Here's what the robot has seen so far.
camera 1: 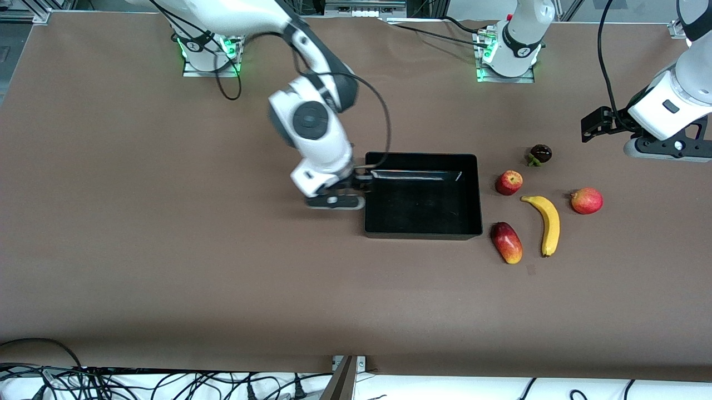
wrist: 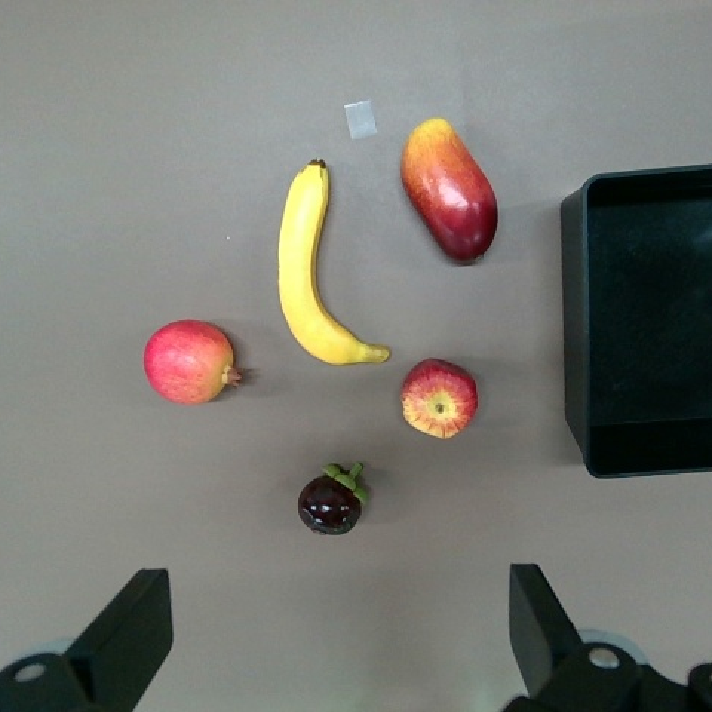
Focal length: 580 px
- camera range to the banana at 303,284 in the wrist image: 505 millimetres
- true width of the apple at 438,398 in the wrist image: 67 millimetres
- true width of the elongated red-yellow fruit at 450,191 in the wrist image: 63 millimetres
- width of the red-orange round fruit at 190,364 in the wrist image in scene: 79 millimetres
